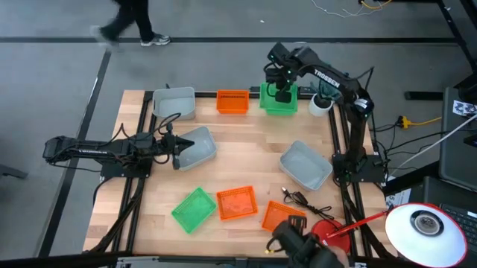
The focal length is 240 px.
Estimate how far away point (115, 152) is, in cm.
83.7
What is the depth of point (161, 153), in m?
0.894
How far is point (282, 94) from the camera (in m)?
0.923
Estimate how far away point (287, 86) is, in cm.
94.6
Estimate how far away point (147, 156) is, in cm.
88.1
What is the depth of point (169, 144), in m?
0.845
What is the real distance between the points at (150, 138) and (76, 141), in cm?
25.7
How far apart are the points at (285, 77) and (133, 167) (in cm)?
68.8
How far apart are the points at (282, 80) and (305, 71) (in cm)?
13.8
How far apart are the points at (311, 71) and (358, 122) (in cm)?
22.3
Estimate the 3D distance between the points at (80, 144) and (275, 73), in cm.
74.1
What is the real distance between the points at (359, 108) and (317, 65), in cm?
18.4
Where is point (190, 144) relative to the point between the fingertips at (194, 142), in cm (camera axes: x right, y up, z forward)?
-1.5, -0.5, -1.6
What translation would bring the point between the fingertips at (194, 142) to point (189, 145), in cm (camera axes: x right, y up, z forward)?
-1.7, -1.1, -2.0
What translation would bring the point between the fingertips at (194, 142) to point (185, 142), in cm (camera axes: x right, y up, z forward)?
-3.6, 0.1, -1.6
